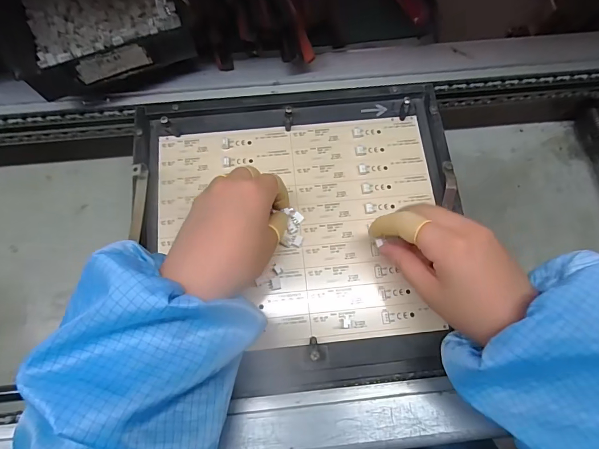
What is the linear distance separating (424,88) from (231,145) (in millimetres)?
204

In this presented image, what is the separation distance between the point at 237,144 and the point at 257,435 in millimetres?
257

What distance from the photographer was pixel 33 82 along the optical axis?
0.32 m

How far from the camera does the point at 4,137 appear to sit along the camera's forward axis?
408mm

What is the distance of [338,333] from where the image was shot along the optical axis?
31.6 centimetres

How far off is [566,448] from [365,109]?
313mm

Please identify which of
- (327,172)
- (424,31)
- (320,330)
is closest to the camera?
(320,330)

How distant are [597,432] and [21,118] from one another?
532mm

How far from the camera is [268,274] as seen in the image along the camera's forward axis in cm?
32.6

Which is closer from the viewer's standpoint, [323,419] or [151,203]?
[323,419]

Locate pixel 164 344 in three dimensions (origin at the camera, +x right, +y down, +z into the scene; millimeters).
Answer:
(-80, 71, 218)

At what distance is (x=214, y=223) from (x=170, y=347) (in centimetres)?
8.5

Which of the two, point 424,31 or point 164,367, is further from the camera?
point 424,31

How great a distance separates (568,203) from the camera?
0.47 metres

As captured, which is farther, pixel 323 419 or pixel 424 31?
pixel 424 31

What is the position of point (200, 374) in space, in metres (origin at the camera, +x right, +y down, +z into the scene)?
(-0.057, 0.087, 0.214)

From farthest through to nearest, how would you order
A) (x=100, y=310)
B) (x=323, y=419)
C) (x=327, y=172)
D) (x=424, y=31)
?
(x=424, y=31) > (x=327, y=172) > (x=323, y=419) > (x=100, y=310)

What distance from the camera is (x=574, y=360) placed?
0.20 metres

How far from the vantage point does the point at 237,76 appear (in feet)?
1.25

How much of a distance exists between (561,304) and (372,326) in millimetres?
146

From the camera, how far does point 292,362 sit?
12.22 inches

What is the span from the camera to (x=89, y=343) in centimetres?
21.0

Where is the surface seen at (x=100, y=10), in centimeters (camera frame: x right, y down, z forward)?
(-19.9, -21.3, 36.7)
